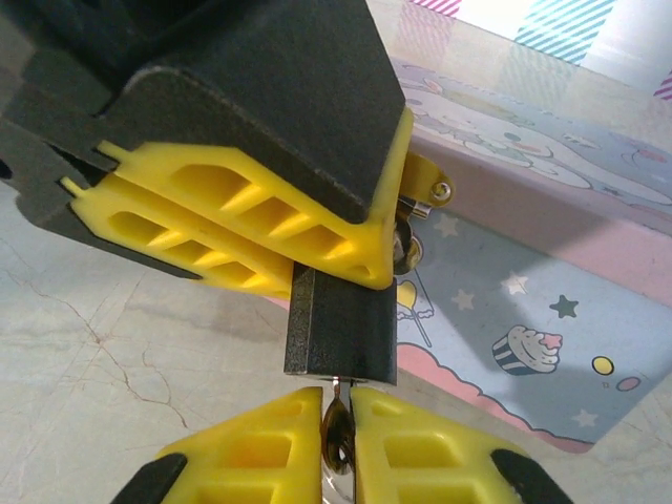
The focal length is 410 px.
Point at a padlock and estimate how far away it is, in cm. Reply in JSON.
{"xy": [340, 324], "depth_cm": 8.9}
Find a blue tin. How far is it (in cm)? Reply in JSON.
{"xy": [546, 305], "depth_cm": 11.3}
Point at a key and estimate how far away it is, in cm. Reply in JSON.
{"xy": [335, 434], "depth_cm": 8.7}
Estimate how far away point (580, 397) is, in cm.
12.2
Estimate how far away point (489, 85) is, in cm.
40.1
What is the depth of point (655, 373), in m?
0.108
